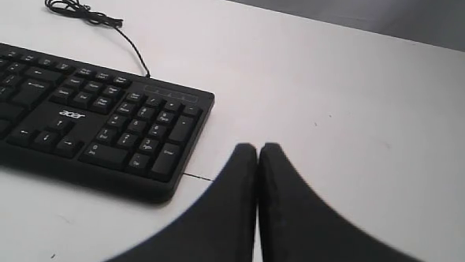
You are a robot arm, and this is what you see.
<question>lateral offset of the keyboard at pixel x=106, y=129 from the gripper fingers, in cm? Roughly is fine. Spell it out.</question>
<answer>left thirteen centimetres</answer>
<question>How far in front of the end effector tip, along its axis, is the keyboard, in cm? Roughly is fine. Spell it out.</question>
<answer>twenty centimetres</answer>
